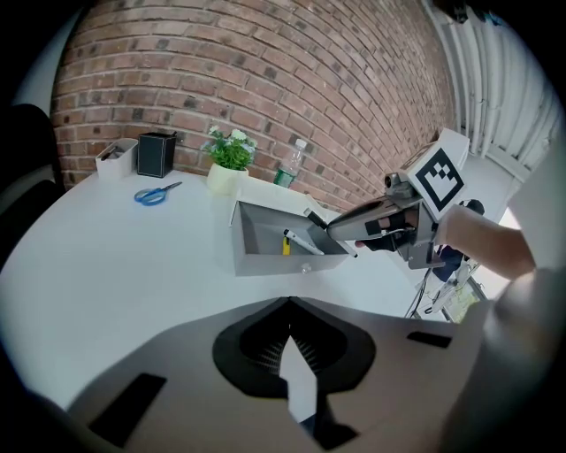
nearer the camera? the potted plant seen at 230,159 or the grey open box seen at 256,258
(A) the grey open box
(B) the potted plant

A

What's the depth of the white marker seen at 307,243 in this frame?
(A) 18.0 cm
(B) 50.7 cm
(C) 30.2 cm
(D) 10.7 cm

C

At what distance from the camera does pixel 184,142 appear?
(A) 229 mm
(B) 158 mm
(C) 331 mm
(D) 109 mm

C

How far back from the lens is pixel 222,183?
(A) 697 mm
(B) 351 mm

B

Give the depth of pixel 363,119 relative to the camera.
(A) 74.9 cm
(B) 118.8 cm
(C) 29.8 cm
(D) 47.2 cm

D

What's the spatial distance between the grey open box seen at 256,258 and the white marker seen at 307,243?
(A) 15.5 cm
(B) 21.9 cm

A

